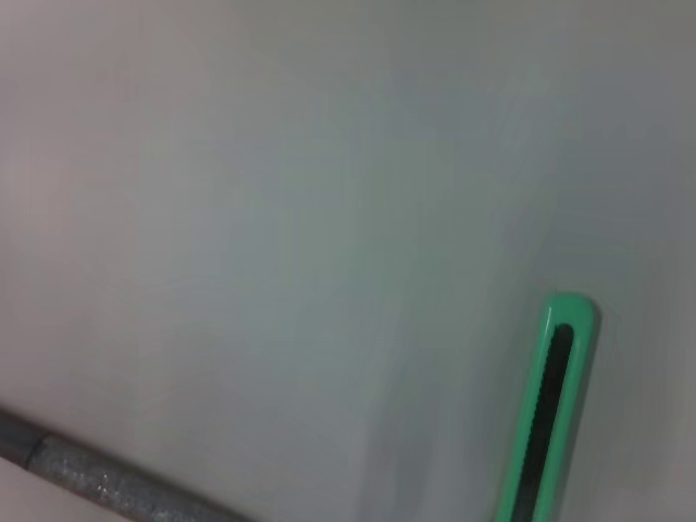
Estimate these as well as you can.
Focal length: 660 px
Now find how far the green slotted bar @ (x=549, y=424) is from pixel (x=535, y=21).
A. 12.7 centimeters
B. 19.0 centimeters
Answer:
A
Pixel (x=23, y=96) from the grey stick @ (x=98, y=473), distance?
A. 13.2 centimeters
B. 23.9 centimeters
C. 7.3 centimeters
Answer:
A
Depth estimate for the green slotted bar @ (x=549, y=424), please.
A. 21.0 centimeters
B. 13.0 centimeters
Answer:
A
